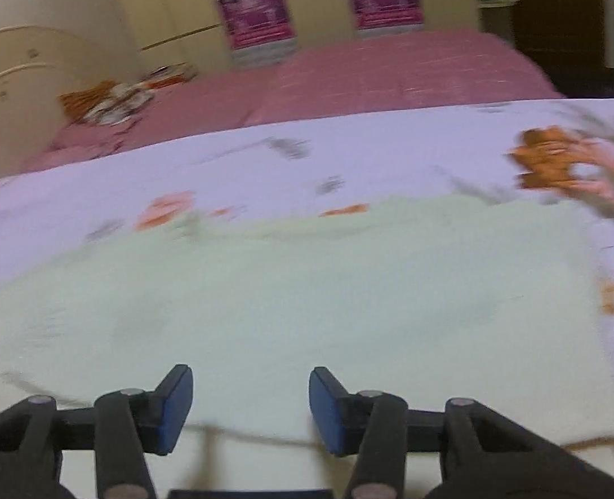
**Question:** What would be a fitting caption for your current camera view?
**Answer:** A robot gripper faces a pale cloth laid out on a floral bedspread.

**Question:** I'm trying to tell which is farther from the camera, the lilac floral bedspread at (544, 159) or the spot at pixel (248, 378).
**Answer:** lilac floral bedspread at (544, 159)

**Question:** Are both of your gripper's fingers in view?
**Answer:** Yes, both of my gripper's fingers can be seen.

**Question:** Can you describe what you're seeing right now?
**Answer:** I see a pale cloth spread out on a light, flower-patterned surface just past my gripper, with a pink-covered surface and cupboard-like panels in the blurry background.

